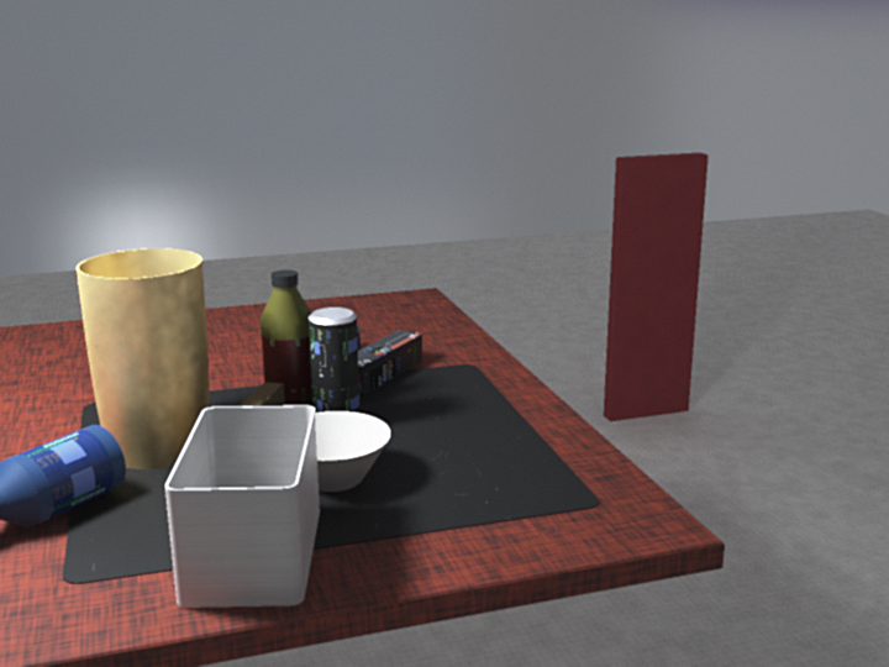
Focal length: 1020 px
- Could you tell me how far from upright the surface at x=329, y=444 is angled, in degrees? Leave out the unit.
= 32
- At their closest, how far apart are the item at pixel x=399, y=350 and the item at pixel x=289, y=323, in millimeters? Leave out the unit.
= 58
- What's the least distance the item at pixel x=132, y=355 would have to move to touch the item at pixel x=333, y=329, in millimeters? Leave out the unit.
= 111
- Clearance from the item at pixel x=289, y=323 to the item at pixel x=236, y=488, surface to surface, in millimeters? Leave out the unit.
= 201
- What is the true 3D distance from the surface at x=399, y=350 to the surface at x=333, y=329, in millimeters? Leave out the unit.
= 218
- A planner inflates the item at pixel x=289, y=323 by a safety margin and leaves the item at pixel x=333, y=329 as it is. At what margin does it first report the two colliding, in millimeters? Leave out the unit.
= 8
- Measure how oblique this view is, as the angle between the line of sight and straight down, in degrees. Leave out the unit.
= 72
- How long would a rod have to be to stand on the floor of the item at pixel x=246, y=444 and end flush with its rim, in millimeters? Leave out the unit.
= 104
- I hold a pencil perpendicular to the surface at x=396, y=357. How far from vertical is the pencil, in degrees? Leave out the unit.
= 90
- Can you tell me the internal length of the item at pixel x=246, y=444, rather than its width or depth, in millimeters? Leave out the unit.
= 164
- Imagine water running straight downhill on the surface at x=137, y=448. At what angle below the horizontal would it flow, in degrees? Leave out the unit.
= 85
